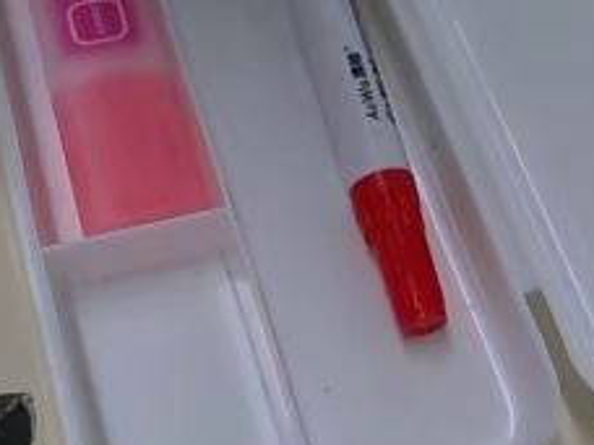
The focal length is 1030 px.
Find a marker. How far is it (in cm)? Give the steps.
Location: (345, 71)
Opposite edges: (317, 92), (379, 73)
Size in the image = √((379 − 317)² + (92 − 73)²) = 65 px
Physical size ≈ 1.3 cm
Distance from the camera = focal length × physical size / size in the image = 1030 × 1.3 / 65 = 20.6 cm
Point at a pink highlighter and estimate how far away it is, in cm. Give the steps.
Location: (128, 136)
Opposite edges: (39, 42), (161, 11)
Size in the image = √((161 − 39)² + (42 − 11)²) = 126 px
Physical size ≈ 2.6 cm
Distance from the camera = focal length × physical size / size in the image = 1030 × 2.6 / 126 = 21.3 cm
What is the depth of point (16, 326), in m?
0.198
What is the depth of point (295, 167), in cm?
21.4
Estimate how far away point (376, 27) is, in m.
0.221
